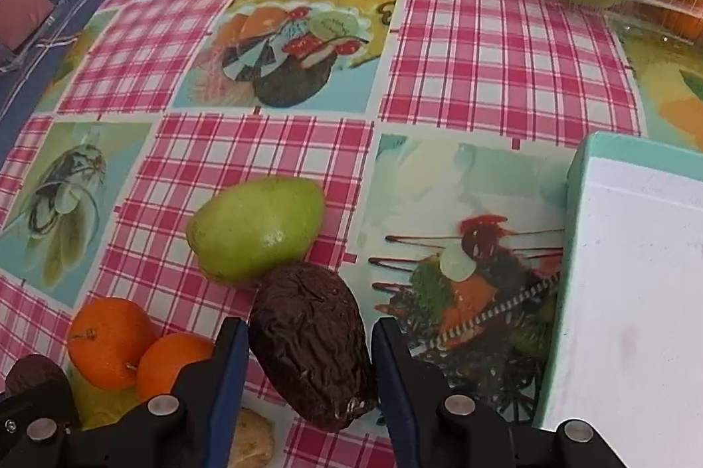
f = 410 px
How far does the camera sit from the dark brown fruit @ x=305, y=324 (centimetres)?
approximately 11.9 cm
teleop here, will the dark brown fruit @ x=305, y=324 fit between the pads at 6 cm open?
yep
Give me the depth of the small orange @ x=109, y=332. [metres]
approximately 0.139 m
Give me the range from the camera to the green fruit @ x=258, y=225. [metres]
approximately 0.137 m
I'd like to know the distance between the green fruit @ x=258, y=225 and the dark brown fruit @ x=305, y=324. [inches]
approximately 1.5 in
